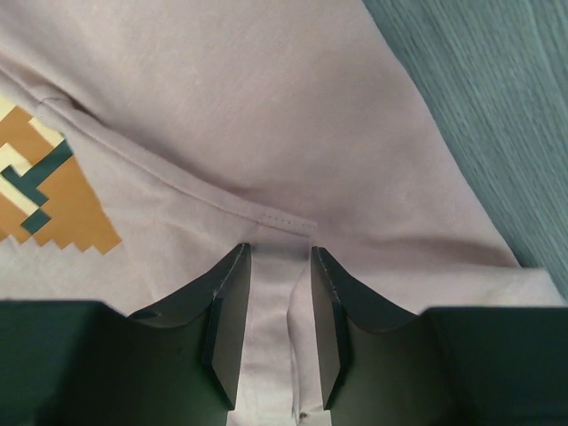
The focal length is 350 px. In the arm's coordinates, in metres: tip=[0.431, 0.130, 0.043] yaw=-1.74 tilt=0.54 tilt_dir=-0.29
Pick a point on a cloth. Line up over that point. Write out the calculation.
Cloth: pixel (263, 123)
Spot straight below the gripper: (277, 240)
Offset right in the image ≈ -0.006 m
Offset up in the image ≈ 0.053 m
Image right, in the arm's axes = (cos(yaw), sin(yaw)) = (cos(-1.74), sin(-1.74)) = (-0.168, -0.986)
Image up, in the arm's axes = (-sin(yaw), cos(yaw)) = (0.986, -0.168)
Move = offset right × image right + offset up × image up = -0.006 × (-0.168, -0.986) + 0.053 × (0.986, -0.168) = (0.053, -0.003) m
Goal = tip + move = (0.431, 0.130) + (0.053, -0.003) = (0.484, 0.127) m
Length of the move = √(0.053² + (-0.003)²) = 0.053 m
Lined up to begin with (within 0.02 m)? 0.053 ≥ 0.02, so no
